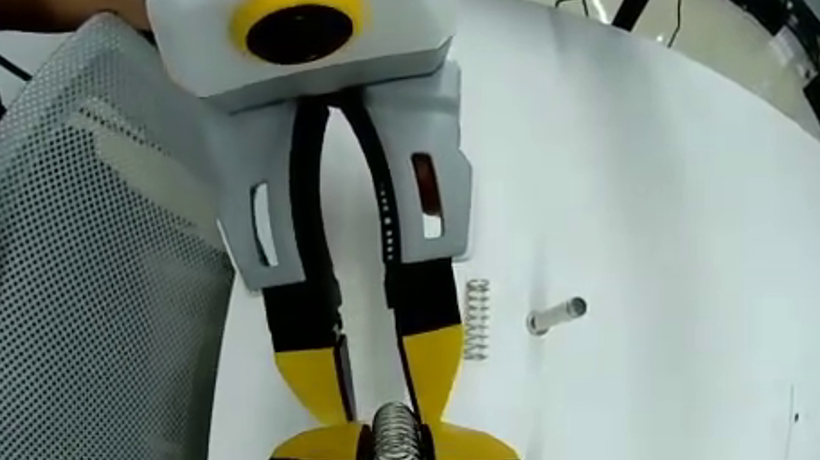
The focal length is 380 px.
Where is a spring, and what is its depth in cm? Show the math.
Position in the image: (477, 300)
Edges: (475, 360), (477, 279)
Apparent size = sqrt((477 - 475)^2 + (360 - 279)^2) = 81 px
Physical size: about 5.3 cm
Depth = focal length * physical size / apparent size = 380 * 5.3 / 81 = 24.9 cm
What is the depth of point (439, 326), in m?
0.119
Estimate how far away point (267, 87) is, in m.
0.094
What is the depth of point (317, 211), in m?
0.125
